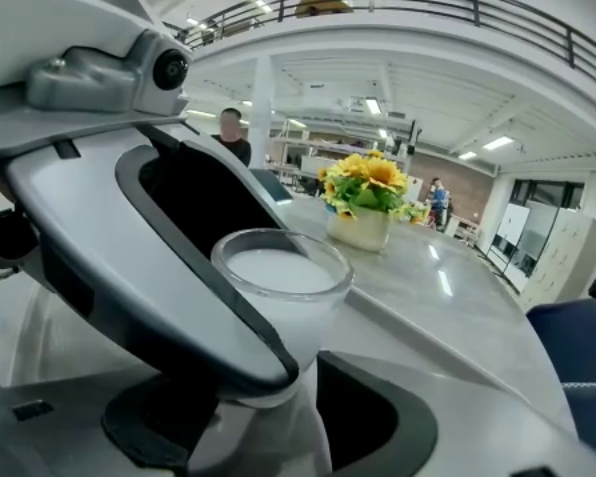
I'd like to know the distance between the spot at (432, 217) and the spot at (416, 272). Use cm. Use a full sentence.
The spot at (416, 272) lies at a distance from the spot at (432, 217) of about 531.2 centimetres.
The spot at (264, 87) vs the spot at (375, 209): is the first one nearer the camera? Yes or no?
No.
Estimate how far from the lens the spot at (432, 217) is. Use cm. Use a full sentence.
The distance between the lens and the spot at (432, 217) is 461.4 centimetres.
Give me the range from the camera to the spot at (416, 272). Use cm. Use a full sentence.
The spot at (416, 272) appears at a camera distance of 34.3 centimetres.
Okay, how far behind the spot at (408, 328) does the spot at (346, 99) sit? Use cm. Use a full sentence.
Relative to the camera, the spot at (346, 99) is deeper than the spot at (408, 328) by 229.6 centimetres.
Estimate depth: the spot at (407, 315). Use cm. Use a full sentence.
The photo places the spot at (407, 315) at a depth of 21.9 centimetres.
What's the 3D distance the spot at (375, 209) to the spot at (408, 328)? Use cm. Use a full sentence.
Going straight from the spot at (375, 209) to the spot at (408, 328) covers 25.2 centimetres.
